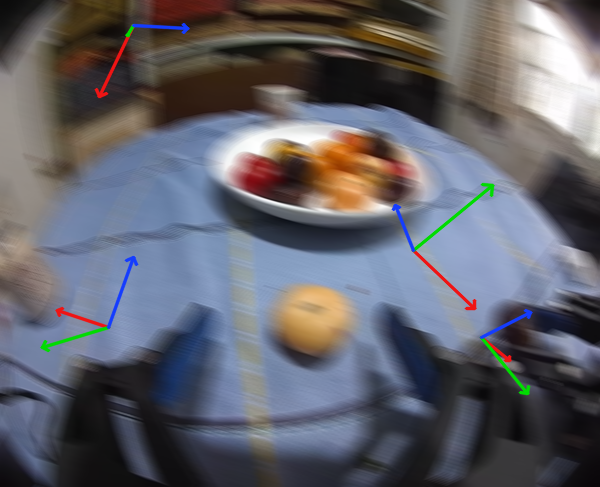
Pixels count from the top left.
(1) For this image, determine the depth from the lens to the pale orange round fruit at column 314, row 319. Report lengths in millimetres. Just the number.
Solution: 110
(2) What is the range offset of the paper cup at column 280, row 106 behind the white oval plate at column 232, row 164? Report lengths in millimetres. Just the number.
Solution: 134
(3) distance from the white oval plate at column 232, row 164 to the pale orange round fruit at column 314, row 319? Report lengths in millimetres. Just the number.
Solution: 207
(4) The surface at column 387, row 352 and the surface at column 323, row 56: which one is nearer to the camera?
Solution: surface at column 387, row 352
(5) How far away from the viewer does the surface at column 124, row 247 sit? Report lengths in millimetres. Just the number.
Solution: 186
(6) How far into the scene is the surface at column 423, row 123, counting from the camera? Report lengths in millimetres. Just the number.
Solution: 1250
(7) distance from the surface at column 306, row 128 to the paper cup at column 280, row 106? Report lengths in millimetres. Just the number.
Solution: 105
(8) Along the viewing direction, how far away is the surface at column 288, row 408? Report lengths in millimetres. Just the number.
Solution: 105
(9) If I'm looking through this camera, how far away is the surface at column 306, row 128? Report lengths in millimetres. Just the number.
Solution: 335
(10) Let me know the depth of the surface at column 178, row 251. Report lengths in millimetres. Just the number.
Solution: 184
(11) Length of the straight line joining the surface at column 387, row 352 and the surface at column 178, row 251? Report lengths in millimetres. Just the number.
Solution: 183
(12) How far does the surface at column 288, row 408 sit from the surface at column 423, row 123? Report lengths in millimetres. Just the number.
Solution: 1724
